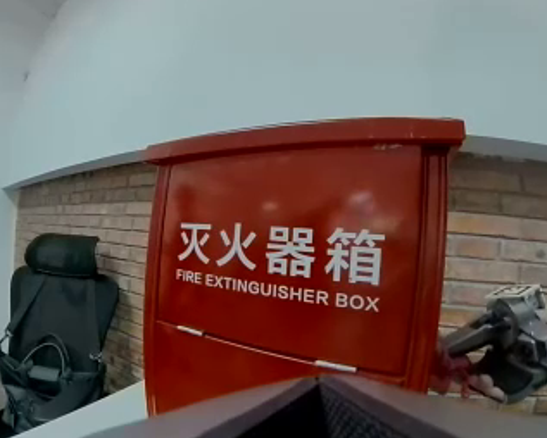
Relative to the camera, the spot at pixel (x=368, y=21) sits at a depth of 56 cm.
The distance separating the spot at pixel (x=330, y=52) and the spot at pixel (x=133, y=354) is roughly 124 cm.
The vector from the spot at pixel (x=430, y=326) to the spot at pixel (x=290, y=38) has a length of 75 cm.
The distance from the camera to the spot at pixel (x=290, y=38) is 64 cm.
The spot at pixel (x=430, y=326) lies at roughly 17 cm from the camera.
